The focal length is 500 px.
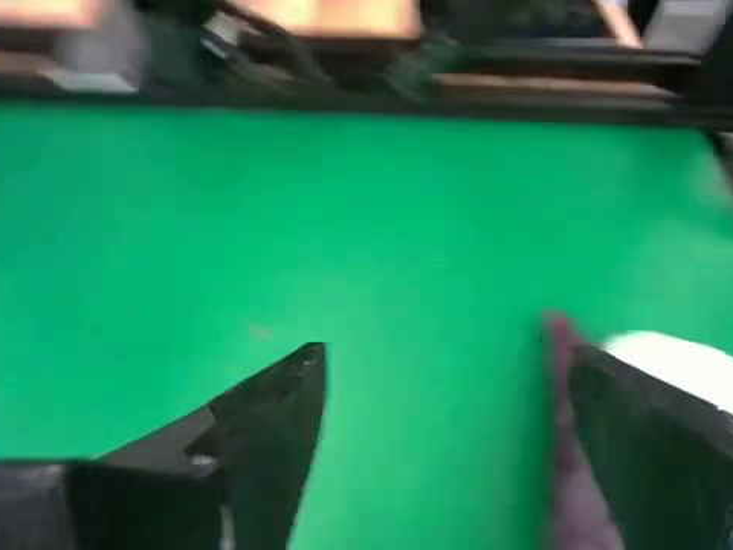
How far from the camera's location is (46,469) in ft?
0.126

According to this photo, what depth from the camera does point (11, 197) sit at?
312 mm

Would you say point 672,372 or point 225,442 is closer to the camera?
point 225,442

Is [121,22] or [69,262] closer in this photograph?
[69,262]

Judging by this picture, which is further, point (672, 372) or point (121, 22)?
point (121, 22)

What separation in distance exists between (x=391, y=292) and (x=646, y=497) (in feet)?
0.677

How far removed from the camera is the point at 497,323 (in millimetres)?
263

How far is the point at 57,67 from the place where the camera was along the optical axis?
348mm

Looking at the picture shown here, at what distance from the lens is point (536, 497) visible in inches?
8.45

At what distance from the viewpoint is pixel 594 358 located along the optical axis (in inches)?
3.59

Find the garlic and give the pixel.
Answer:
(678, 372)

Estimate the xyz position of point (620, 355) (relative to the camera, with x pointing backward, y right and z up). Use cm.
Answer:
(-21.2, 11.3, -3.6)

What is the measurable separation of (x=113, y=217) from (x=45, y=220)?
39 mm

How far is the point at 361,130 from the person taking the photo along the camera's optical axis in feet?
1.139

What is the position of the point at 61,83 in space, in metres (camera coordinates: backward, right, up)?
(-0.344, -0.204, 0.129)

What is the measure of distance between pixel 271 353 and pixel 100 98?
228mm

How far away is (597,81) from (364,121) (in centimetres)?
18.4

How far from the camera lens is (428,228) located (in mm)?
299
